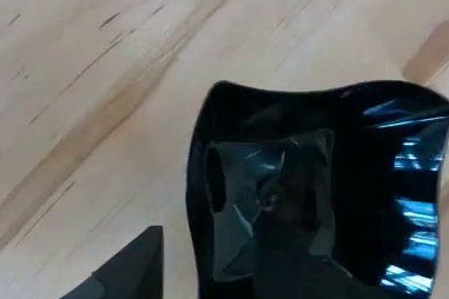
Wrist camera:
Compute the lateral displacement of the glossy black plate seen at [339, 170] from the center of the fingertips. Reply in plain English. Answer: Looks like 4.1cm to the right.
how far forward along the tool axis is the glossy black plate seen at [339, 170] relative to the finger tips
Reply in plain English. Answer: About 2.0cm along the axis.
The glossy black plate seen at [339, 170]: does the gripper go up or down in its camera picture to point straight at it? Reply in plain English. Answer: Up, in the camera frame.
